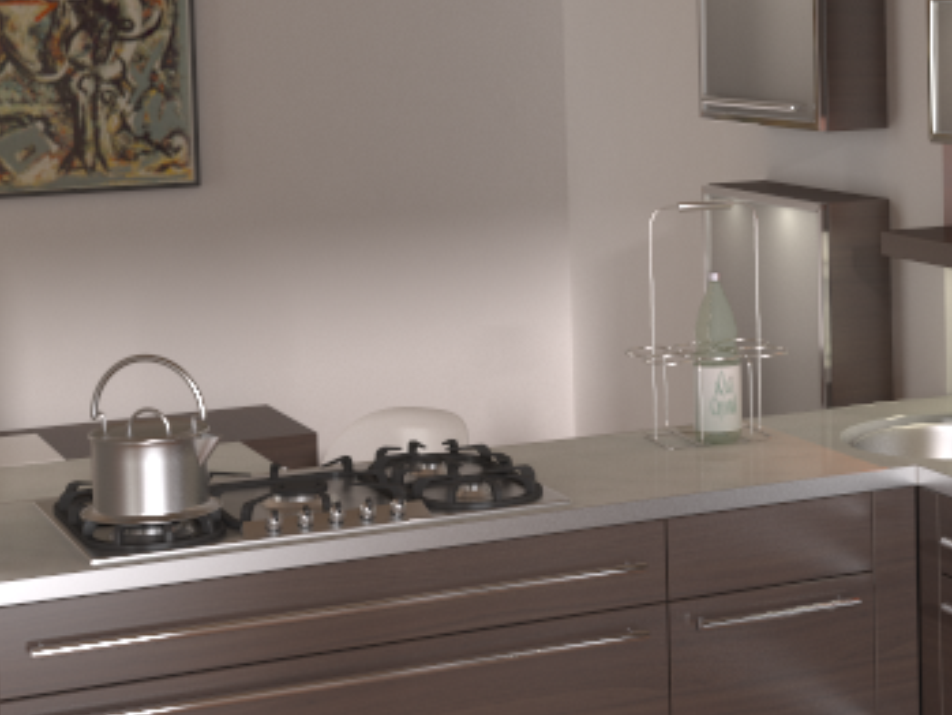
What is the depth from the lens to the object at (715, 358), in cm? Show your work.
Edge pixels: (714, 272), (722, 442)
True size across the line of sight: about 32.0 cm
Size in pixels = sqrt((722 - 714)^2 + (442 - 272)^2) = 170 px
Focal length: about 2420 px
Distance = focal length * true size / size in pixels = 2420 * 32.0 / 170 = 455.5 cm
